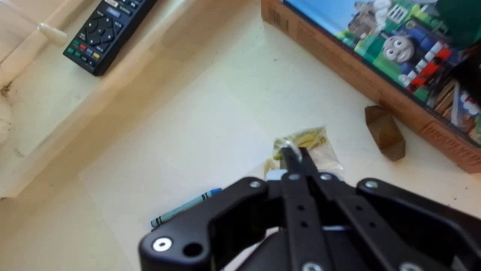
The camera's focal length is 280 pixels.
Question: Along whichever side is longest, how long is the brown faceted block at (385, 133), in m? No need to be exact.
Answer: 0.06 m.

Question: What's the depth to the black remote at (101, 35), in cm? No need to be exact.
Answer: 28 cm.

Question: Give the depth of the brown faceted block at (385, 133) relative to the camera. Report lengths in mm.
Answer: 290 mm.

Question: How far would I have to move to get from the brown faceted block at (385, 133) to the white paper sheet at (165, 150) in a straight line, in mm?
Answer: 253 mm.

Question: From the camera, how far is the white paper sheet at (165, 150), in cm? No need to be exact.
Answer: 34 cm.

